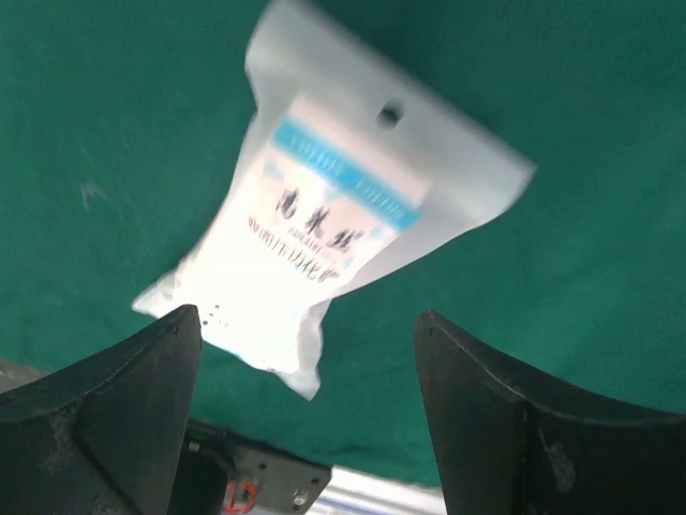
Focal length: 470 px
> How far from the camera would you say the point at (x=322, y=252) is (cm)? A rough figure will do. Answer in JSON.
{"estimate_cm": 18}
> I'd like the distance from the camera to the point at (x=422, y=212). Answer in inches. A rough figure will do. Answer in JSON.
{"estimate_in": 7}
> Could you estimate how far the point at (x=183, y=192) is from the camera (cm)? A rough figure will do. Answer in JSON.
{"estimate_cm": 21}
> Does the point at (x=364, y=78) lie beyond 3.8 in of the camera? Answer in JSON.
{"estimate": true}
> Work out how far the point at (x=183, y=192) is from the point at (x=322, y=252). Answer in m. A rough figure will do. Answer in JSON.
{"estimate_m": 0.08}
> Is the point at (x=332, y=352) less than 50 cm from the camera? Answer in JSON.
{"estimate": true}
